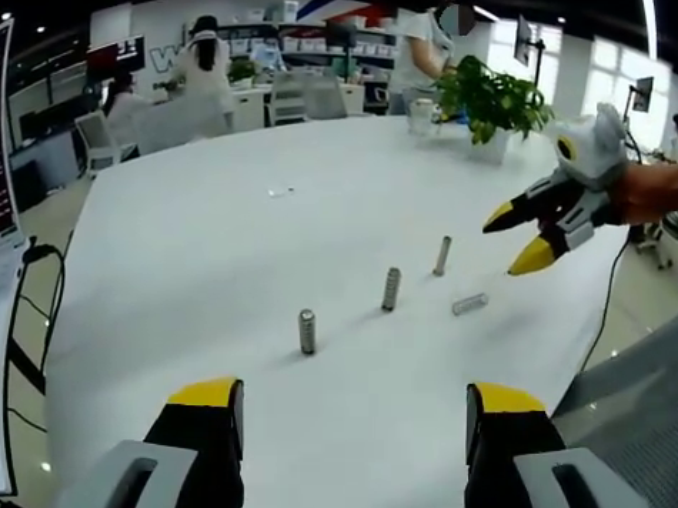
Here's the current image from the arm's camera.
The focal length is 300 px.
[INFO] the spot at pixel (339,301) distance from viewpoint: 36.2 centimetres
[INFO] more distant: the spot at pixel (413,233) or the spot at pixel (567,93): the spot at pixel (567,93)
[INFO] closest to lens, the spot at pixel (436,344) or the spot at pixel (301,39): the spot at pixel (436,344)
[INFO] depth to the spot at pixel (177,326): 31.6 centimetres
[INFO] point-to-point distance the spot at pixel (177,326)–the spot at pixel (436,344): 29.7 centimetres
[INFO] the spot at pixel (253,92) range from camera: 259.0 centimetres
